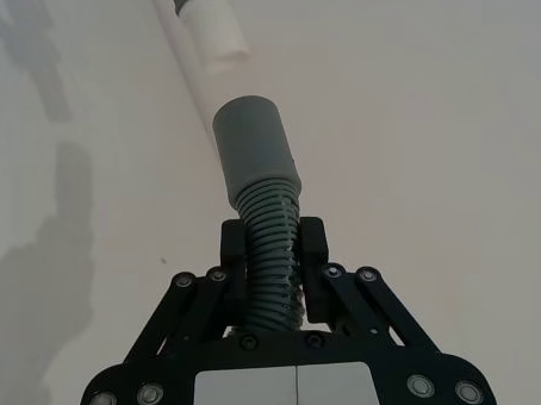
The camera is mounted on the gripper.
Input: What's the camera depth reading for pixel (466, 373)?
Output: around 11.5 cm
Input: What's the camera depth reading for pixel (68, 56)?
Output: around 32.5 cm
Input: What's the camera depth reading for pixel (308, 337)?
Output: around 12.3 cm
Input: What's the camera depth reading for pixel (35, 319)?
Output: around 24.1 cm
